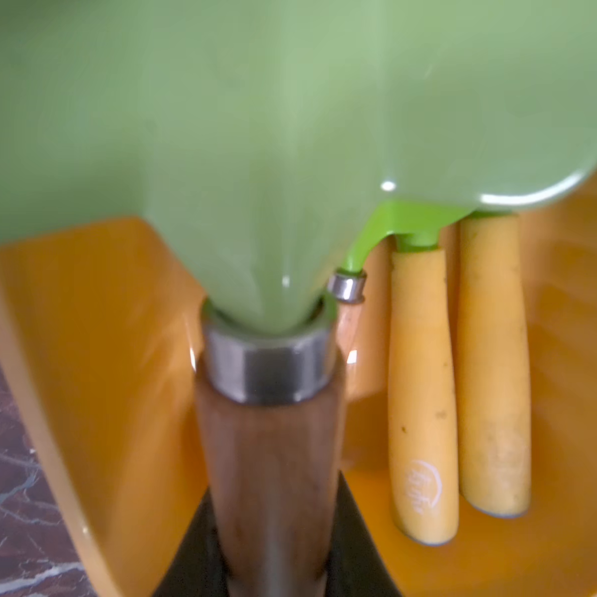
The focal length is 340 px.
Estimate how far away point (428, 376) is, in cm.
11.1
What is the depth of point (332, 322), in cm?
4.7
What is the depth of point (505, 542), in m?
0.122
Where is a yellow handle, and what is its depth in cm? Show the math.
Pixel: (422, 405)
Edges: (416, 252), (425, 543)
Size in the image = sqrt((425 - 416)**2 + (543 - 252)**2) = 291 px
True size ~ 10.0 cm
Depth = focal length * true size / size in the image = 340 * 10.0 / 291 = 11.7 cm
